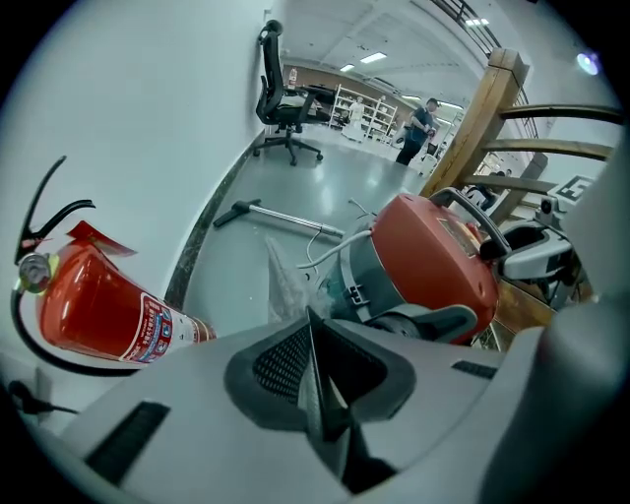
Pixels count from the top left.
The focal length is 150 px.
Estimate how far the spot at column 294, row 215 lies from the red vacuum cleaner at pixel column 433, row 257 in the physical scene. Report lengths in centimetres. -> 74.2 cm
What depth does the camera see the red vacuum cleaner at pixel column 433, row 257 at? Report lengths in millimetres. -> 113 mm
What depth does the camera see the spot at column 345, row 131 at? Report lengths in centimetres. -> 410.6 cm
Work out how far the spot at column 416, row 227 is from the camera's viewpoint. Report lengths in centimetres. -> 12.8 cm
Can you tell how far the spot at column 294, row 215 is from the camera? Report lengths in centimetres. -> 79.3 cm
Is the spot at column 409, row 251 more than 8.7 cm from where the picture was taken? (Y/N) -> Y
